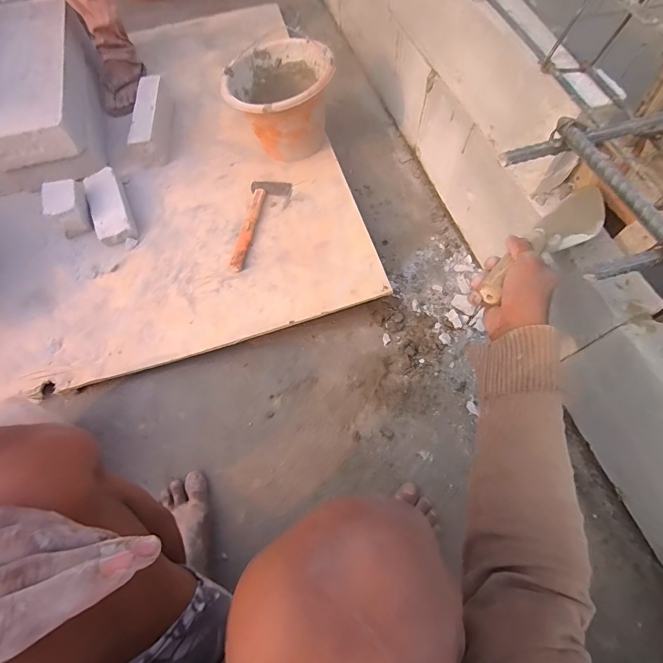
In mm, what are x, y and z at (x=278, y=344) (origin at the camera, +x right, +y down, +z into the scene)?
(-105, 25, 720)

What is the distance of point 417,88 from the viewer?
0.786 m

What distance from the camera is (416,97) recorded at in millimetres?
802

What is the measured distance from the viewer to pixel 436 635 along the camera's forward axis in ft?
0.536

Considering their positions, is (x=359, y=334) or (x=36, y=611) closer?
(x=36, y=611)

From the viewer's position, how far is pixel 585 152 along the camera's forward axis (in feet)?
0.825

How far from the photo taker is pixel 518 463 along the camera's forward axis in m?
0.335

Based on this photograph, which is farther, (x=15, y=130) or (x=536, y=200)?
(x=15, y=130)

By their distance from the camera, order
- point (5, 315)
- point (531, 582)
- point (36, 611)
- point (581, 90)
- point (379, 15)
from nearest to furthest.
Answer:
point (36, 611) < point (531, 582) < point (581, 90) < point (5, 315) < point (379, 15)

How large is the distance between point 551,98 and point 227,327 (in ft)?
2.000

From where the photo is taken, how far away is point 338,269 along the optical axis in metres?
0.711

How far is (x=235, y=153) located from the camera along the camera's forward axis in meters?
0.938

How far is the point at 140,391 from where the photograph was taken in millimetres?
677

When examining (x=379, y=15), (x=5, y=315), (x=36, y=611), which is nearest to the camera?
(x=36, y=611)

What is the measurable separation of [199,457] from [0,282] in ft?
1.914

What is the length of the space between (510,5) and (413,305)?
0.485m

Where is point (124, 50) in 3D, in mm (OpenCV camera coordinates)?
(-580, -786, 1010)

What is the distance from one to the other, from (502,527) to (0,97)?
49.29 inches

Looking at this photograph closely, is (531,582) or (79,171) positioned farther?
(79,171)

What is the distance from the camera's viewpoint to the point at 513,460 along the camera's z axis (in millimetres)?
339

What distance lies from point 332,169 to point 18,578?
2.831ft

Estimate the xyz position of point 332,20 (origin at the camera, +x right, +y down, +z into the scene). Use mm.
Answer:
(2, -1013, 1175)

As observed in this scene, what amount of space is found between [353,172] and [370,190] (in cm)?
7.0
